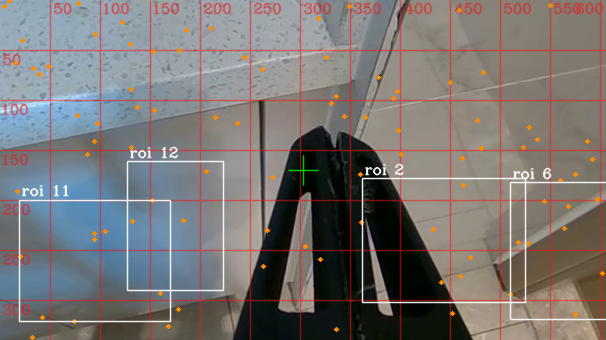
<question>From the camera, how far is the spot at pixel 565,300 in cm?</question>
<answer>Around 96.3 cm.</answer>
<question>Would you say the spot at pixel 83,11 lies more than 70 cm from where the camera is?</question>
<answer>no</answer>
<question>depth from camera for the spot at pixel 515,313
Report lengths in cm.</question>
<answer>About 95.5 cm from the camera.</answer>
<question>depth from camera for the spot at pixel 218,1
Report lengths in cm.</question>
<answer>The depth is 31.0 cm.</answer>
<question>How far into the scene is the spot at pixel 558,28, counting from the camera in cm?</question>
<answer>Maybe 32.0 cm.</answer>
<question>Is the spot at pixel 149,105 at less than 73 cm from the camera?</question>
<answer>yes</answer>
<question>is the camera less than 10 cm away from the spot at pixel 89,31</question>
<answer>no</answer>
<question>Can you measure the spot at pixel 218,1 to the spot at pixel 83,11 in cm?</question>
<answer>Looks like 7.6 cm.</answer>
